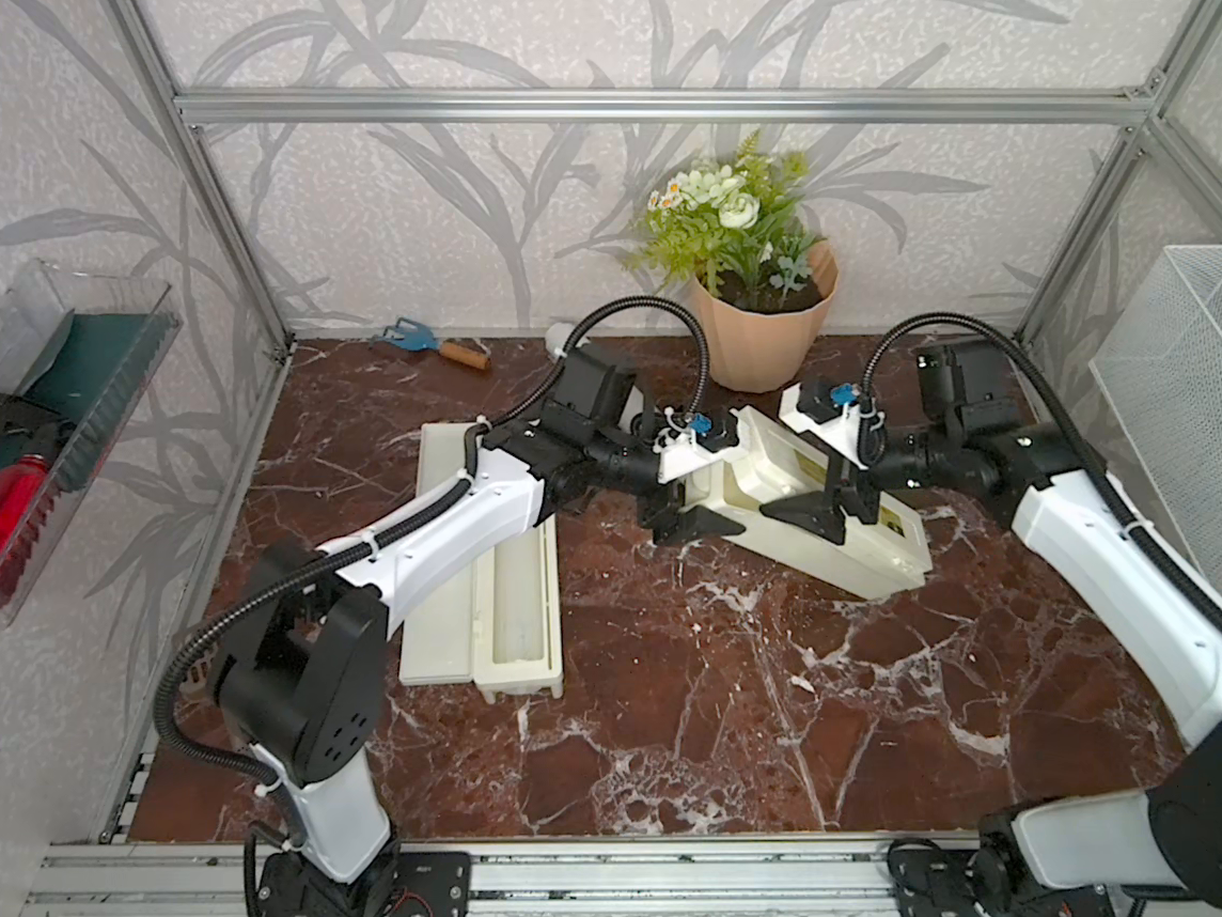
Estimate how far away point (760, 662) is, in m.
0.90
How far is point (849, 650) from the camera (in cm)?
91.2
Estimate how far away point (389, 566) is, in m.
0.50
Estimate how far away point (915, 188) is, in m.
1.08
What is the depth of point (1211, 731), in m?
0.42
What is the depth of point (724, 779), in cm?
82.0
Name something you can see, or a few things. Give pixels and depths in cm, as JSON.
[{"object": "blue garden trowel", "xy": [403, 333], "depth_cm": 124.4}]
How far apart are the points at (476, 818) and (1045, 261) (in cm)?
107.1
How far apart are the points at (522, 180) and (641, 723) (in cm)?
70.3
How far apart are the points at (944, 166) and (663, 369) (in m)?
0.47
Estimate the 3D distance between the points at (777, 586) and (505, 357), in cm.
52.8
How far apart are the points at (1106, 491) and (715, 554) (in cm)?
51.8
